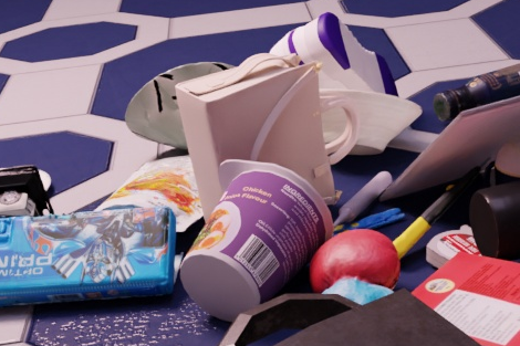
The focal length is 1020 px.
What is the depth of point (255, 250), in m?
0.916
